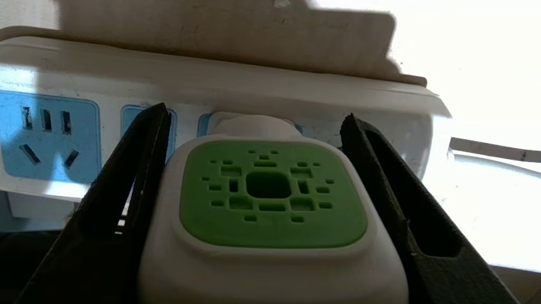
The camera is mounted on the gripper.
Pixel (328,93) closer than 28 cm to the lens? yes
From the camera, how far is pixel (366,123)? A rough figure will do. about 12 cm
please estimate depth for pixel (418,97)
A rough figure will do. about 16 cm
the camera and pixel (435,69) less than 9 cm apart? no
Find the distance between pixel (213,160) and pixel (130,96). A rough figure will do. about 6 cm
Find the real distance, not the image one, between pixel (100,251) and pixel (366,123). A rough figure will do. about 8 cm
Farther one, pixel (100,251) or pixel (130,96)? pixel (130,96)
